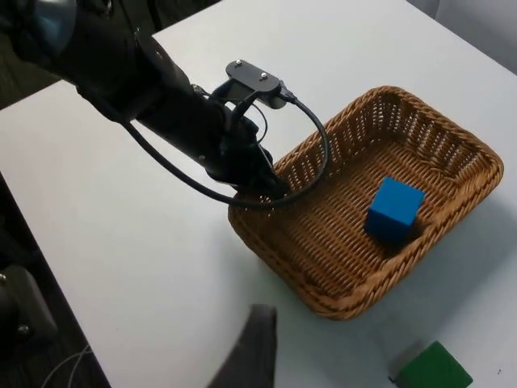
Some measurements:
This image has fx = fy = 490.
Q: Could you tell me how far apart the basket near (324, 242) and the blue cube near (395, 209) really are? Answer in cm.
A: 9.6 cm
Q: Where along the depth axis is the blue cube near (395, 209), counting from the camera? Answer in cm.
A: 55.9 cm
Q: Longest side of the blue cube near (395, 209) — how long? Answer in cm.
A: 7.4 cm
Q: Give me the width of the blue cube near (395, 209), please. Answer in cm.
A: 5.1 cm
